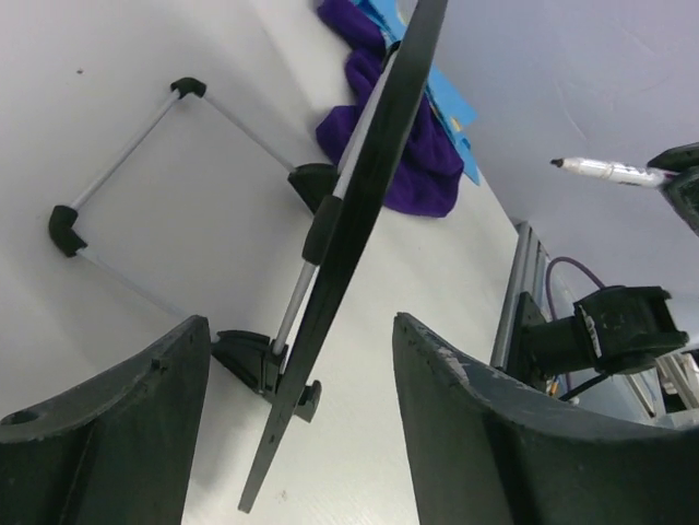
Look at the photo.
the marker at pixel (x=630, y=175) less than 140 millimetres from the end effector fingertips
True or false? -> false
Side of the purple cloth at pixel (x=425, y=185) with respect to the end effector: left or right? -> Right, no doubt.
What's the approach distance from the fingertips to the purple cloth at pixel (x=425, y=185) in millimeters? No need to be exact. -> 308 millimetres from the fingertips.
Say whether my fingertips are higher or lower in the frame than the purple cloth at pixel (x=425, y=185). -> The fingertips are lower in the frame.
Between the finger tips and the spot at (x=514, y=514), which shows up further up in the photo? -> The finger tips are further up in the photo.
